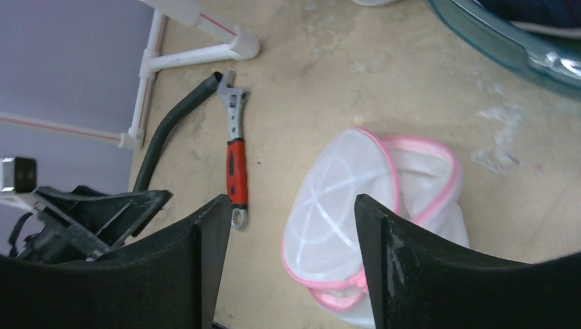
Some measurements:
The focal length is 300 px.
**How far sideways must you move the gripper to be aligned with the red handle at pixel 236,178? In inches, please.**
3.3 inches to the left.

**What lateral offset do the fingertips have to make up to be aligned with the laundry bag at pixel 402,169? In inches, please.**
3.7 inches to the right.

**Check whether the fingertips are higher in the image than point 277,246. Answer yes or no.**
Yes.

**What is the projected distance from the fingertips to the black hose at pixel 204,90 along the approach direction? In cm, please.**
34.8 centimetres.

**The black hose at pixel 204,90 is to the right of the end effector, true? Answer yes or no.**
No.

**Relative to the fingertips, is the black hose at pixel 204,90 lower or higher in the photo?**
Higher.

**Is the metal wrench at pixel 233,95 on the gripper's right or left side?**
Left.

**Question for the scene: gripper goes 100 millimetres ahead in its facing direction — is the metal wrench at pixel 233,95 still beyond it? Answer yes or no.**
Yes.

